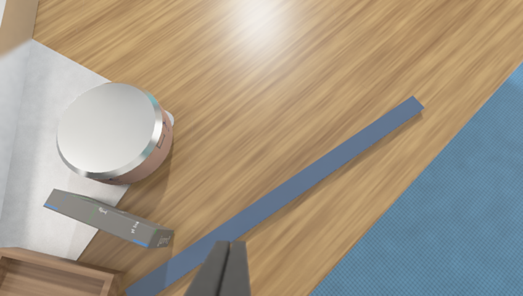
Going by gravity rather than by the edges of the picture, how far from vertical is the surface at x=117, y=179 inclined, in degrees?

1°

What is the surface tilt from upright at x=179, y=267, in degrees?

90°

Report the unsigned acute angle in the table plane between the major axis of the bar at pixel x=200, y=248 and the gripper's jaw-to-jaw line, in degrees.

35°

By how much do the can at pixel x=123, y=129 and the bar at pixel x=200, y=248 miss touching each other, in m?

0.070 m

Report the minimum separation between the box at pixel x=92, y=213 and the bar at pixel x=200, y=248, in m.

0.010 m

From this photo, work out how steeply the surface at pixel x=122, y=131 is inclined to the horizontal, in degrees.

0°

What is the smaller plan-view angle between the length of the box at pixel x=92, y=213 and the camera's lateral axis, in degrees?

20°

